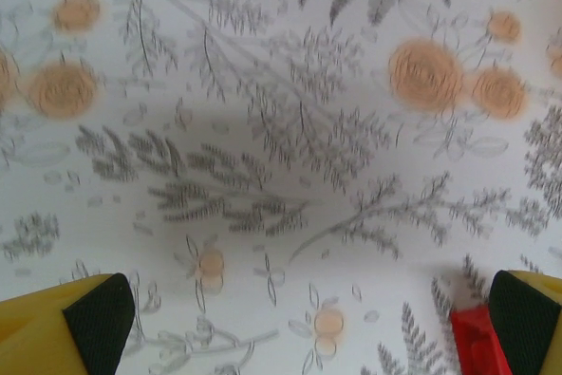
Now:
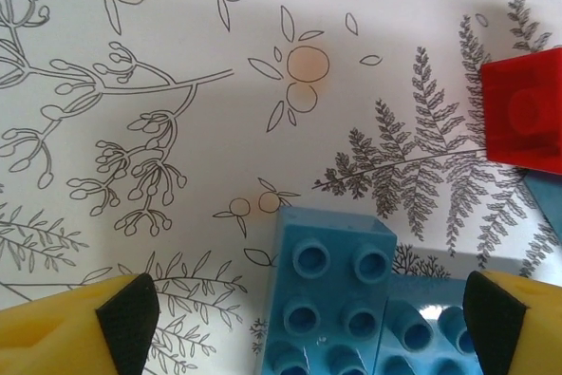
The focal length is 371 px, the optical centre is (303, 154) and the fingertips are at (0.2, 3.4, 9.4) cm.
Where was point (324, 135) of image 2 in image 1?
[342, 374]
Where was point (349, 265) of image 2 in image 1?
out of view
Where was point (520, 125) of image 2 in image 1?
[480, 368]
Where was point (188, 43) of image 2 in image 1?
[248, 314]
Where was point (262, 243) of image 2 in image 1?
out of view
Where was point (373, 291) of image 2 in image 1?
out of view
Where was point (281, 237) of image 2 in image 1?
out of view
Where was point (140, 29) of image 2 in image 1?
[218, 308]
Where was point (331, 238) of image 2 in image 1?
out of view
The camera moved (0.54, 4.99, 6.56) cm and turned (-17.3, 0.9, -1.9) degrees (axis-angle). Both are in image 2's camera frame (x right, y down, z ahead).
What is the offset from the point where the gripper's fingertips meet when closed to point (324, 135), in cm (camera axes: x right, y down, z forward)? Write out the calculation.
Match in image 1: (342, 374)
Lens distortion: small
Without the rotation = (342, 374) rotated by (17.3, -0.9, 1.9) degrees = (327, 243)
Disparity in y = 243 - 135 = 108 px
Pixels from centre = 243 - 154 = 89 px
Depth = (focal length * move down - pixels from centre * move ahead) / disparity = (371 * 4.99 - 89 * 6.56) / 108 = (1851.29 - 583.84) / 108 = 1267.45 / 108 = 11.7 cm
Right of the camera = (x - centre x) * depth / focal length = (324 - 303) * 11.7 / 371 = 0.7 cm
Down from the camera = (y - centre y) * depth / focal length = (135 - 154) * 11.7 / 371 = -0.6 cm
From the fingertips = (right, down, depth) - fingertips = (0.7, -0.6, 11.7) - (0.2, 3.4, 9.4) = (0.5, -4.0, 2.3) cm
Between the fingers? no
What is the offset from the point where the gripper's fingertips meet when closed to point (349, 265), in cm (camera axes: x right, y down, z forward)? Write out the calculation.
Match in image 1: out of view, so can't triangulate
Depth by eye: about 9.9 cm
Right of the camera = (x - centre x) * depth / focal length = (349 - 303) * 9.9 / 371 = 1.2 cm
Down from the camera = (y - centre y) * depth / focal length = (265 - 154) * 9.9 / 371 = 3.0 cm
From the fingertips = (right, down, depth) - fingertips = (1.2, 3.0, 9.9) - (0.2, 3.4, 9.4) = (1.0, -0.4, 0.5) cm
Between the fingers? maybe
